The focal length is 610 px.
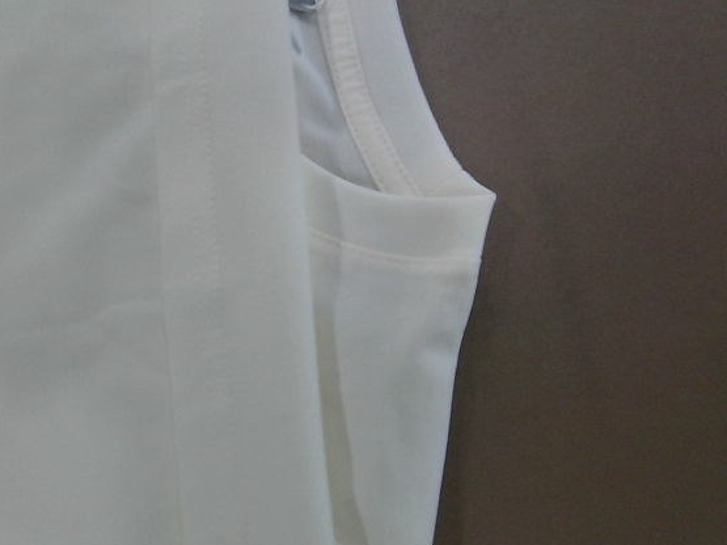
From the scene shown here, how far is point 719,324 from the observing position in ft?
0.665

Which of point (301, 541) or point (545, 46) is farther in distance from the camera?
point (545, 46)

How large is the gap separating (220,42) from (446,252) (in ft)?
0.345

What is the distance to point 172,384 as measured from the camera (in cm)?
19.3

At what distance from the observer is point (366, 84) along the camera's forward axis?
0.206 meters

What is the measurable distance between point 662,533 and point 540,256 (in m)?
0.095

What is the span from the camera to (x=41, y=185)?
19.8 cm

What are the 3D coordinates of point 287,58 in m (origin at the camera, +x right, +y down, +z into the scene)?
(-0.026, -0.073, 0.205)

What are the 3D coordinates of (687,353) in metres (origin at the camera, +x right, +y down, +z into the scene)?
(0.105, 0.026, 0.201)

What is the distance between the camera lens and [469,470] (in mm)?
195

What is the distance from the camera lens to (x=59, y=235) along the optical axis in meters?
0.197

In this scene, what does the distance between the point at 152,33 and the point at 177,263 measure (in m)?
0.081

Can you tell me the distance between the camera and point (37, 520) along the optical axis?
186mm

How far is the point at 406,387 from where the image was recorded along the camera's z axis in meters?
0.195

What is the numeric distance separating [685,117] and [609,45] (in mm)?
36

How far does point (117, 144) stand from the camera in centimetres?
20.1

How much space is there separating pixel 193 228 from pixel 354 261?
0.054 metres

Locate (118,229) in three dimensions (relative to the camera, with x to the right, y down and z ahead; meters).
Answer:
(-0.081, -0.014, 0.198)

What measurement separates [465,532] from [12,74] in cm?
21.3
